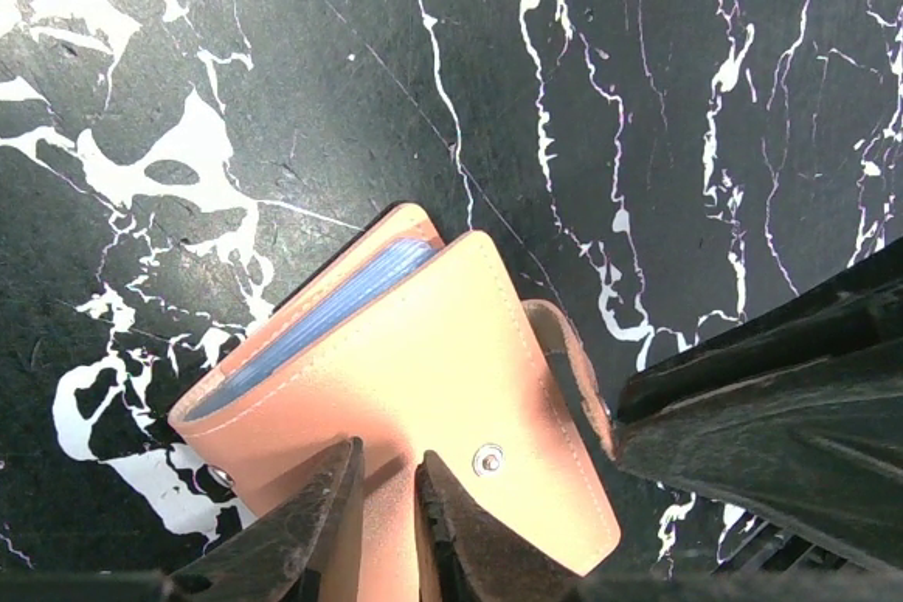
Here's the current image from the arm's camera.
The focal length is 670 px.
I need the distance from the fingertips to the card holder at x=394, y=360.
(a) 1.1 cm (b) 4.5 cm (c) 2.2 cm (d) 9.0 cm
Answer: (c)
